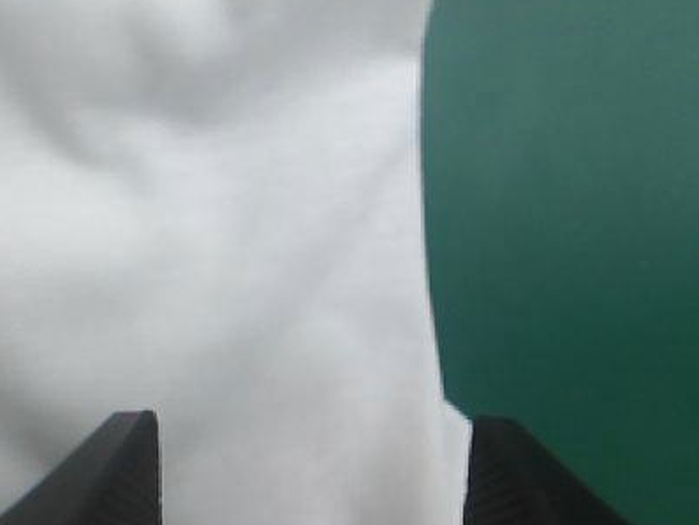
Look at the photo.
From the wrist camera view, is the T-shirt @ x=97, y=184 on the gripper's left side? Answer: yes
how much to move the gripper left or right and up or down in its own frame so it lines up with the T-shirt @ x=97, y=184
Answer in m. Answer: Move 0.033 m to the left and 0.035 m up.
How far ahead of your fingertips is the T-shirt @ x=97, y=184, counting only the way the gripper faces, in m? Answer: 0.025 m along the approach axis.
